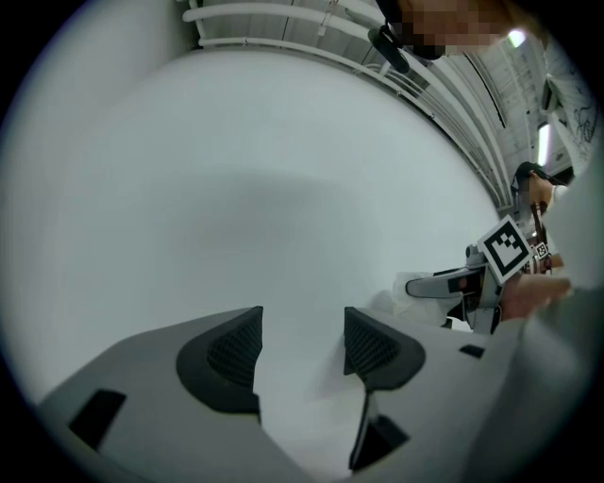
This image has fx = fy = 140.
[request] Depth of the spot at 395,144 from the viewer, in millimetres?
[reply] It's about 410 mm away.
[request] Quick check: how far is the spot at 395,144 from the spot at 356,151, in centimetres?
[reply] Just about 25.1 cm.
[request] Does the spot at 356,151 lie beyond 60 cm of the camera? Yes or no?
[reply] no
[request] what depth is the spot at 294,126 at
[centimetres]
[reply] I'd estimate 29.3 cm.
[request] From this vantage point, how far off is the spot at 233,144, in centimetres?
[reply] Approximately 23.8 cm.
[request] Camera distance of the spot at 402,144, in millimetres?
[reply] It's about 430 mm away.
